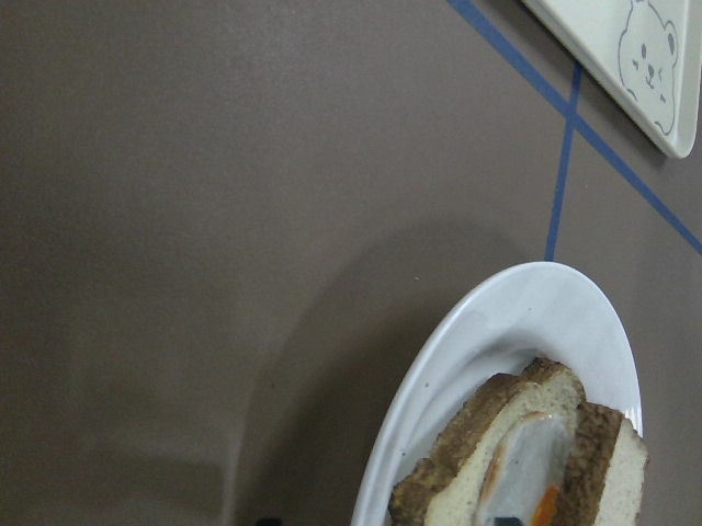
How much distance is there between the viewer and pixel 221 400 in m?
0.156

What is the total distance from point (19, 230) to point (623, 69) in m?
0.362

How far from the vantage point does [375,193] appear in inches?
7.72

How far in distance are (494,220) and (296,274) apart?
0.390 ft

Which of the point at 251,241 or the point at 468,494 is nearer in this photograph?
the point at 251,241

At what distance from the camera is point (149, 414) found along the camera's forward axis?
0.142 meters

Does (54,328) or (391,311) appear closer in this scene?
(54,328)

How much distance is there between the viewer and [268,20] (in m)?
0.163

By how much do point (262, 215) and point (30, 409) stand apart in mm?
82

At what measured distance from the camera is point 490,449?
8.05 inches

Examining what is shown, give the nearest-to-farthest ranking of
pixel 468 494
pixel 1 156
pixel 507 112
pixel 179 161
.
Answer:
pixel 1 156 < pixel 179 161 < pixel 468 494 < pixel 507 112

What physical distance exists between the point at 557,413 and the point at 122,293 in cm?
19.6

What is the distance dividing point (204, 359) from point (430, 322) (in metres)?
0.102

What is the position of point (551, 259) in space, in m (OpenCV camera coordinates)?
(0.112, -0.004, 0.287)

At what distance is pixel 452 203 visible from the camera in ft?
0.745

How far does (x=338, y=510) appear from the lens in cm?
18.5

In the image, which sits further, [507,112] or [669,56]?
[669,56]

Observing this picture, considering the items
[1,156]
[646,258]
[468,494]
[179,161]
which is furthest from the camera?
[646,258]

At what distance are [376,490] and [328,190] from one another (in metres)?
0.101

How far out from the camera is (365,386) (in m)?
0.194

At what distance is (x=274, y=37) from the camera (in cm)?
16.5

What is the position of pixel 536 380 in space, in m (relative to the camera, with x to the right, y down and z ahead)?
(0.085, 0.053, 0.233)

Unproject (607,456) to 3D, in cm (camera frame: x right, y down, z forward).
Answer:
(11.0, 8.2, 22.0)
